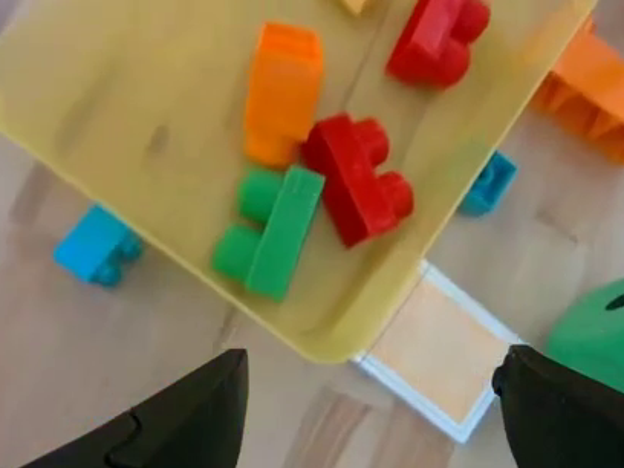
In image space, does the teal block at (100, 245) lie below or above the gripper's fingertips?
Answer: Above
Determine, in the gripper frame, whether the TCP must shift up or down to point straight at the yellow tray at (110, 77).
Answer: Up
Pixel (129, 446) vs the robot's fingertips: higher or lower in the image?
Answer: Lower
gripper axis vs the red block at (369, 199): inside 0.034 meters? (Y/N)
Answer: Y
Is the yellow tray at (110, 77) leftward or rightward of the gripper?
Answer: Left
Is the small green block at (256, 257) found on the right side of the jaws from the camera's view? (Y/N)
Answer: N
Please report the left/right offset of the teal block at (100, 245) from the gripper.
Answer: Left: 11.1 centimeters
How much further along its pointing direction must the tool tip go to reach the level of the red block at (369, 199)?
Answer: Roughly 14.8 centimeters
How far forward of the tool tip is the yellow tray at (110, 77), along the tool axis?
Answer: Roughly 18.2 centimeters
